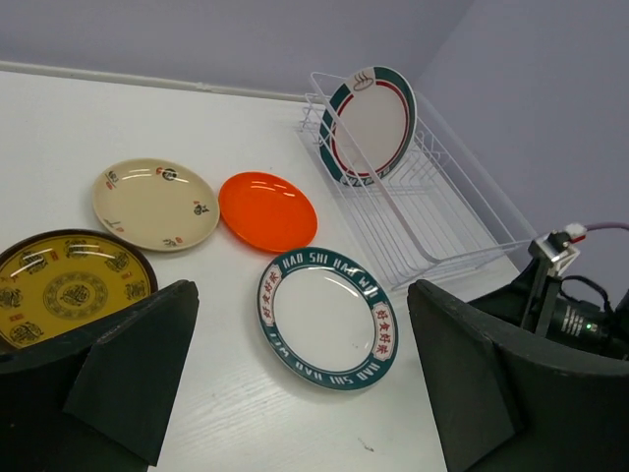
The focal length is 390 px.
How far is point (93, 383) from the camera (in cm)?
8.2
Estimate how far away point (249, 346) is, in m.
0.435
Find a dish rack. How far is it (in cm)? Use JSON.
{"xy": [394, 228], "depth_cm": 69.2}
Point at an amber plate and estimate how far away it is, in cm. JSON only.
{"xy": [66, 279], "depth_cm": 38.8}
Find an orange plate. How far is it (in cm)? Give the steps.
Location: (267, 211)
Edges: (221, 189), (314, 236)
Size in the image = √((314 − 221)² + (236 − 189)²) = 104 px
Real size ≈ 14.9 cm
Distance from the camera = focal length × real size / size in the image = 390 × 14.9 / 104 = 55.9 cm
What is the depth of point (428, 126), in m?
0.979
